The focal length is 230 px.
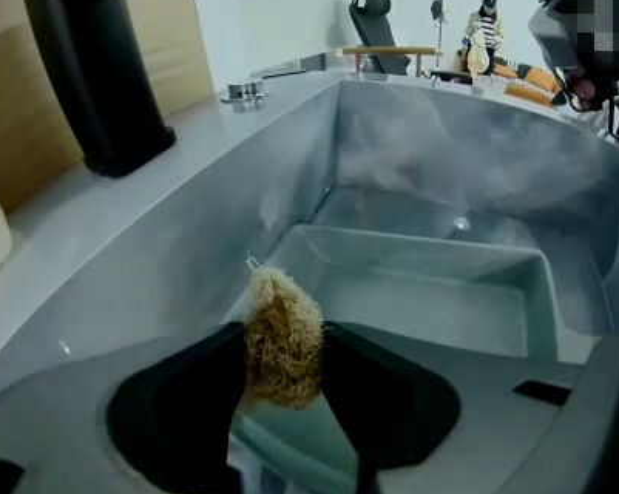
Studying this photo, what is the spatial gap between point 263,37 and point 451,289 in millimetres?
789

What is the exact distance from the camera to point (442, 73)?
110.5 cm

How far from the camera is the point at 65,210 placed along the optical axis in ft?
0.263

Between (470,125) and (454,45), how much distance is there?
4.029m

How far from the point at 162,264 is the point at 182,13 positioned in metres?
0.258

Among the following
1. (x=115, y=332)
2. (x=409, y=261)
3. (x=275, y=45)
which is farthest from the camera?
(x=275, y=45)

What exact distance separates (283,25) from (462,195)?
0.803 meters

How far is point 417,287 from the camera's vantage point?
190 millimetres

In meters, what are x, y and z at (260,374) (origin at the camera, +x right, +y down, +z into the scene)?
(-0.020, 0.057, 0.097)

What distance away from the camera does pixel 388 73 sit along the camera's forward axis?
2.960 ft

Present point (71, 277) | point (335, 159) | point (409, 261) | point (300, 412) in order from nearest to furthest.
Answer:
point (71, 277)
point (300, 412)
point (409, 261)
point (335, 159)

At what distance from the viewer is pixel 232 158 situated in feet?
0.380

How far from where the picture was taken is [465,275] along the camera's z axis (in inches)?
6.86

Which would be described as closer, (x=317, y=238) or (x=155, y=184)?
(x=155, y=184)

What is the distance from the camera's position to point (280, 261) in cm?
19.9

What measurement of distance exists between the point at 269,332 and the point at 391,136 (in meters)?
0.237

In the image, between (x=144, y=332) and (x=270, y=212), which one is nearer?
(x=144, y=332)

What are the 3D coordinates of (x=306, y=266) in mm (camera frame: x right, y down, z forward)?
(-3, 18, 218)

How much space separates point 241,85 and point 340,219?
173mm

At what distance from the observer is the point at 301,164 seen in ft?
0.646

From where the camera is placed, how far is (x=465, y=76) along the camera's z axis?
105.0 cm

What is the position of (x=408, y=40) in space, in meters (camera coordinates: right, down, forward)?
(1.519, -2.836, 2.462)
